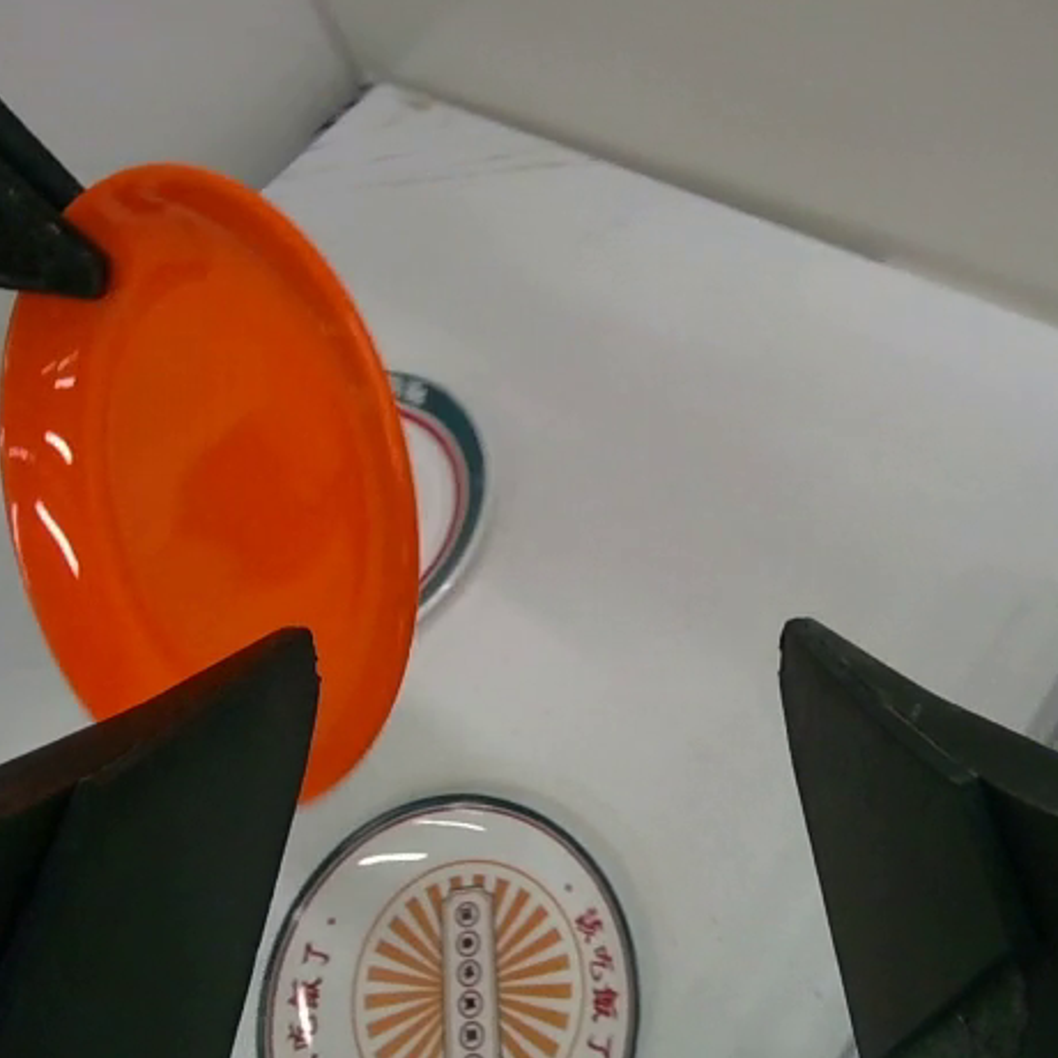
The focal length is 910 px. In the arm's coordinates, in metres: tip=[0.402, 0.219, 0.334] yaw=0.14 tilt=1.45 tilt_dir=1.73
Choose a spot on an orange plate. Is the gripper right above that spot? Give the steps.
Orange plate: at (203, 449)
Where the gripper would land: (717, 937)
Error right in the image ≈ -0.092 m
Error up in the image ≈ 0.072 m
Image right, in the arm's axes = (cos(yaw), sin(yaw)) = (cos(0.14), sin(0.14)) = (0.990, 0.140)
Image up, in the arm's axes = (-sin(yaw), cos(yaw)) = (-0.140, 0.990)
Move = error right × image right + error up × image up = -0.092 × (0.990, 0.140) + 0.072 × (-0.140, 0.990) = (-0.101, 0.058) m
Target = tip + move = (0.402, 0.219) + (-0.101, 0.058) = (0.301, 0.277) m
Length of the move = √((-0.101)² + 0.058²) = 0.116 m
Lined up (within 0.02 m)? 0.116 ≥ 0.02, so no
